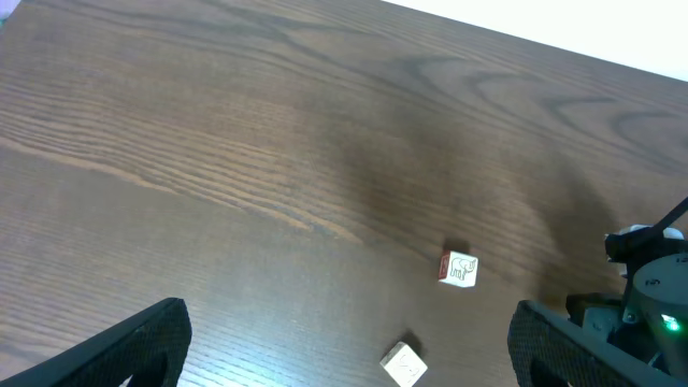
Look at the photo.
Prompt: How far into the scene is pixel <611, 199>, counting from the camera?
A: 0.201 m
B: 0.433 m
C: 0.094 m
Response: B

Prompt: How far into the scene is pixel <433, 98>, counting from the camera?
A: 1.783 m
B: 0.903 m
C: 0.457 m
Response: C

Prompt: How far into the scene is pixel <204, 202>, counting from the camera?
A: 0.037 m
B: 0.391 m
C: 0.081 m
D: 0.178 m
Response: B

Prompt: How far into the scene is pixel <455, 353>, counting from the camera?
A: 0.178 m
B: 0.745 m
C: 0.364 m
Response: C

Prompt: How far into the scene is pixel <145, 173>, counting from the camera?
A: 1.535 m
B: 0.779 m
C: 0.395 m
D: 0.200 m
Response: C

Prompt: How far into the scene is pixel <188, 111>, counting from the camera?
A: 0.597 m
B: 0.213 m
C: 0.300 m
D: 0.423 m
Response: D

